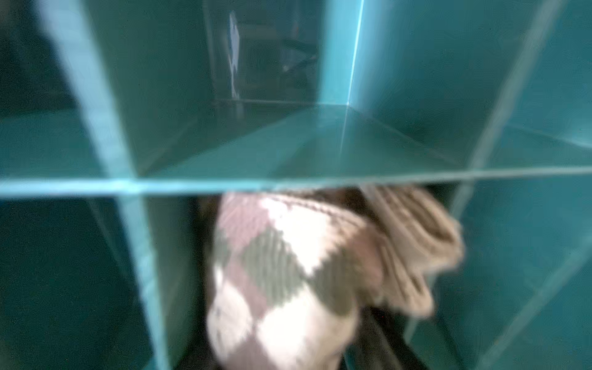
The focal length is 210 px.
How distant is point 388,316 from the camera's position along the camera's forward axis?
0.239ft

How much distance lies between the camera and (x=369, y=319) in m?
0.07

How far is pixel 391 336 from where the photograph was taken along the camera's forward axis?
0.07 meters

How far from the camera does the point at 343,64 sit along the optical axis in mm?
124

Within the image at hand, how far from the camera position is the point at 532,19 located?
45mm

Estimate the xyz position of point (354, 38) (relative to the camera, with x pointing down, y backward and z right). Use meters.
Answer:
(-0.076, -0.119, 0.030)

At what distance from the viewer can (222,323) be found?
0.06 metres

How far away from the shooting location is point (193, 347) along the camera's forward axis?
2.49 inches

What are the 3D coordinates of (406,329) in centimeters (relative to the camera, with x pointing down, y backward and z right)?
(4.7, -6.9, 3.5)

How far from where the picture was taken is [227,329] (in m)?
0.06
